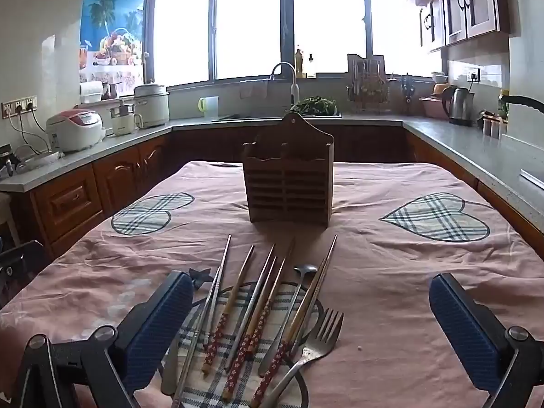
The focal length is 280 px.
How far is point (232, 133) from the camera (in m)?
1.616
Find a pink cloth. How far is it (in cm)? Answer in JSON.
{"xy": [394, 399], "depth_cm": 17.1}
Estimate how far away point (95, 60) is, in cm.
148.2
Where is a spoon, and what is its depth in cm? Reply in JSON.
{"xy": [304, 270], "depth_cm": 35.5}
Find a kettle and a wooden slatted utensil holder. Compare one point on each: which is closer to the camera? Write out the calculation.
Kettle: pixel (460, 115), depth ≈ 146.6 cm
Wooden slatted utensil holder: pixel (289, 161), depth ≈ 45.5 cm
Depths: 45.5 < 146.6
Answer: wooden slatted utensil holder
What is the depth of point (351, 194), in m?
0.666
